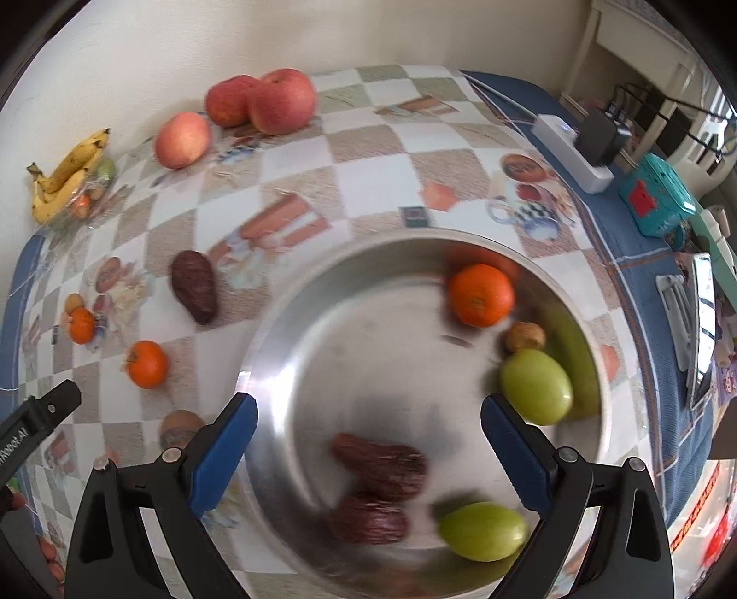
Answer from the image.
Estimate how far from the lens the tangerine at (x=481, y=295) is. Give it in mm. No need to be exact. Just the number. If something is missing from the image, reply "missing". 158
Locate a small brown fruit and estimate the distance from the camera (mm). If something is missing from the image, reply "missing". (x=523, y=336), 161 millimeters
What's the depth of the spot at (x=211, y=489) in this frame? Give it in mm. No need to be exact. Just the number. 64
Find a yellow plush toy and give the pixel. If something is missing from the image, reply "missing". missing
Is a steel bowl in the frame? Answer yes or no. Yes
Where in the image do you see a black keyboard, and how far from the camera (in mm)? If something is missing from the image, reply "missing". missing
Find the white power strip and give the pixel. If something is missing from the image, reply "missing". (x=573, y=152)
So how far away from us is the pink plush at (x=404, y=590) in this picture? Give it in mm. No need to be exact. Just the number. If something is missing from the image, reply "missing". missing
